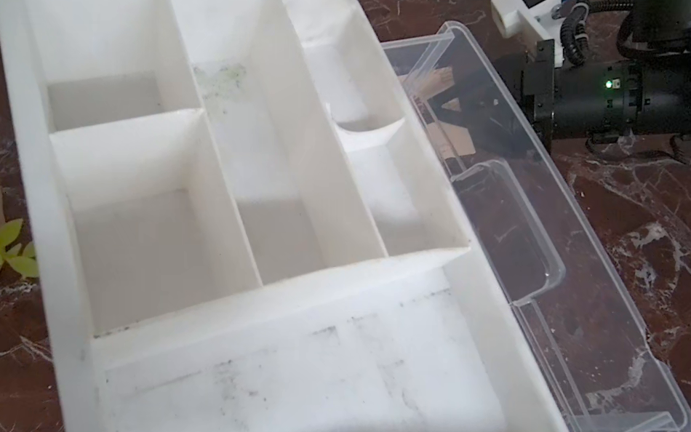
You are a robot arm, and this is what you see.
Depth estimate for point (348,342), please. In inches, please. 8.2in
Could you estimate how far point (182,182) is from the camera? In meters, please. 0.194m
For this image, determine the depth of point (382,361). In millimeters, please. 212mm
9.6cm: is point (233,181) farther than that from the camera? Yes
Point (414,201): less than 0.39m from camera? Yes
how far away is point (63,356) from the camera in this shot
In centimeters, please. 11.0cm
